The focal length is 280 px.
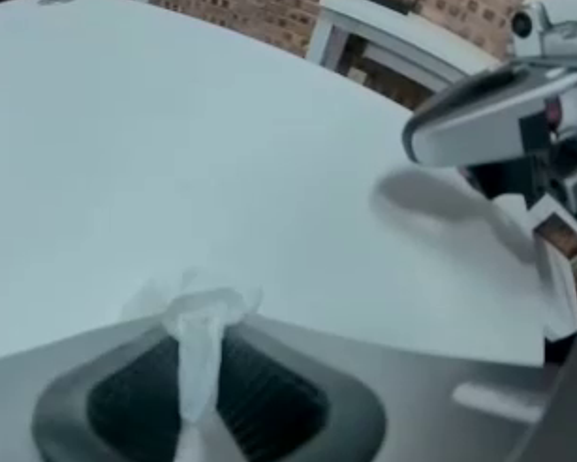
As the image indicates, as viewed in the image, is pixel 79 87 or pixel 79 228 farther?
pixel 79 87

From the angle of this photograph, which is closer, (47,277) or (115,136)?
(47,277)

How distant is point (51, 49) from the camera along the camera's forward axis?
18.3 centimetres

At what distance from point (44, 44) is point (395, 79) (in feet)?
4.726

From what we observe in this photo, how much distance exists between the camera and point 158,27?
0.269 m

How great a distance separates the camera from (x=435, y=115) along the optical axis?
0.508 ft

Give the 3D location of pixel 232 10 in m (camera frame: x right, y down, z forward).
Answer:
(-0.228, -1.204, 1.253)

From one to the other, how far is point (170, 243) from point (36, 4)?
48.1 centimetres

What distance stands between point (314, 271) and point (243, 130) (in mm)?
116

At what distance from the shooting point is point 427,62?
2.389 ft

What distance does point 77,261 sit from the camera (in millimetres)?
111

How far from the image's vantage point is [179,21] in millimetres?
291

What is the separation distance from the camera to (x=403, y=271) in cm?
18.4

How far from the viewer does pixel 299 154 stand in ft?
0.688

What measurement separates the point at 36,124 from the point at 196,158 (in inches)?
4.85

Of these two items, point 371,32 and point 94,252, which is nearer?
point 94,252

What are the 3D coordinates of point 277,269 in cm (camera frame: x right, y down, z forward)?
(-0.5, 2.0, 15.3)
